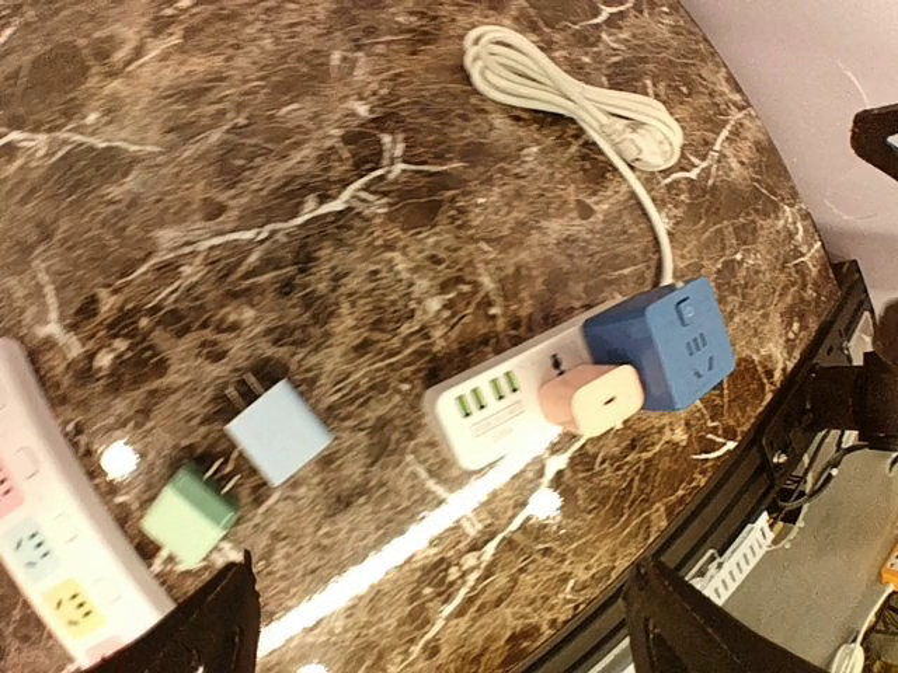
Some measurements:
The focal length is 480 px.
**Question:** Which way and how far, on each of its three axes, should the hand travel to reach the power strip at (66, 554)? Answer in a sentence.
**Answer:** Using the gripper's own axes, the move from the fingertips to the power strip at (66, 554) is 21.0 cm left, 10.3 cm down and 6.6 cm forward.

